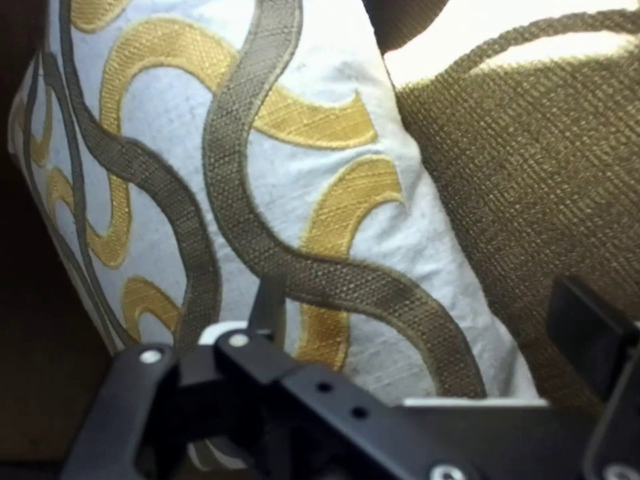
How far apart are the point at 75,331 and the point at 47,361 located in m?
0.043

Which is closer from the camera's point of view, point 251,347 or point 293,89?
point 251,347

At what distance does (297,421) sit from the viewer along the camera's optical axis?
90mm

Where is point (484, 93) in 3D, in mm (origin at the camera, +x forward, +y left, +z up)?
(275, -92, 83)

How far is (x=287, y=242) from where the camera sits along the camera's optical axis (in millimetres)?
208

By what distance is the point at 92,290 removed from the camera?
33.5cm

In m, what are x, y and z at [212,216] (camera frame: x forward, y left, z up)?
(0.219, 0.048, 0.011)

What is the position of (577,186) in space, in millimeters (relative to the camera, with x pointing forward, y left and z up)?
(240, -126, 26)

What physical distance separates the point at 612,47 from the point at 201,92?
0.195m

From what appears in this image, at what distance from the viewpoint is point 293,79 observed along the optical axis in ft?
0.686

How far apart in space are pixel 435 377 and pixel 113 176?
0.612ft

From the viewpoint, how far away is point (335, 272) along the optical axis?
205mm

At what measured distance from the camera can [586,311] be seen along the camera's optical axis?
0.136m

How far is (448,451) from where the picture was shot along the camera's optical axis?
0.073 meters

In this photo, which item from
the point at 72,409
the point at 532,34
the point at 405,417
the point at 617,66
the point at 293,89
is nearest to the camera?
the point at 405,417

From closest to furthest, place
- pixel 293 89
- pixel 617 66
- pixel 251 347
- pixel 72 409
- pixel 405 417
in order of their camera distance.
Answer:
1. pixel 405 417
2. pixel 251 347
3. pixel 293 89
4. pixel 617 66
5. pixel 72 409

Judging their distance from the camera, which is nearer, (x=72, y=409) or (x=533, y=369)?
(x=533, y=369)

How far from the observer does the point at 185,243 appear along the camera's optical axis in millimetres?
230

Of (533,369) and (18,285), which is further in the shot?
(18,285)

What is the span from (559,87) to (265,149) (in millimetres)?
155

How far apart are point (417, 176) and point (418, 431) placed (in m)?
0.171

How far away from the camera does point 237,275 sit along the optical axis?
217 mm

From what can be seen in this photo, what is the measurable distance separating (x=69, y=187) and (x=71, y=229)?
0.115 feet
